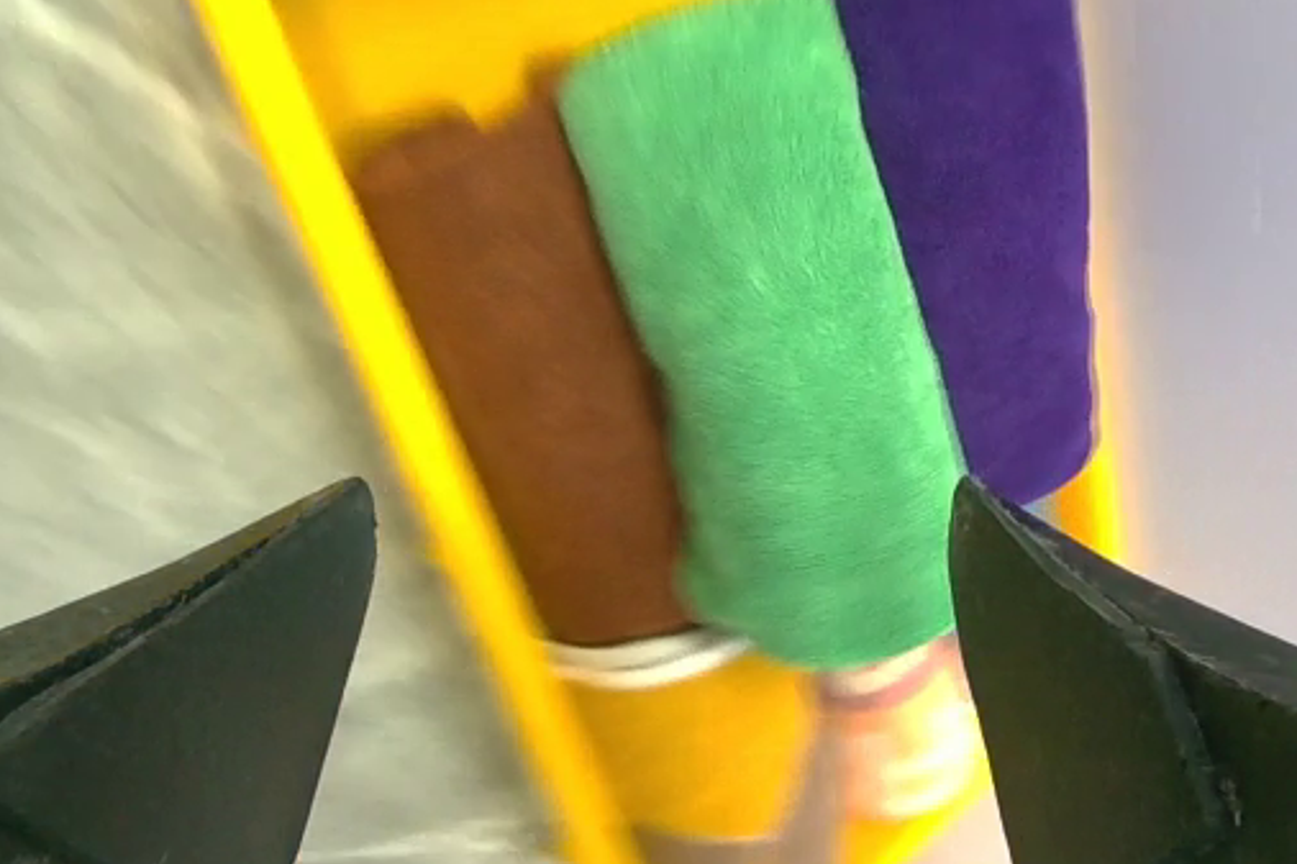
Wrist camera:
The green towel at <713, 119> less wide than 40 mm? True or false? false
What would a ruler say the green towel at <713, 119> is, lengthwise? A rough figure will do. approximately 162 mm
Tell me the distance between the camera and the dark purple towel at <959, 19>. A rough figure will do. approximately 238 mm
Depth estimate for the brown cloth at <480, 216>, please. A rough figure will do. approximately 230 mm
What is the true 3D distance from the green towel at <713, 119> to the dark purple towel at <959, 19>? A rough figure will do. approximately 68 mm
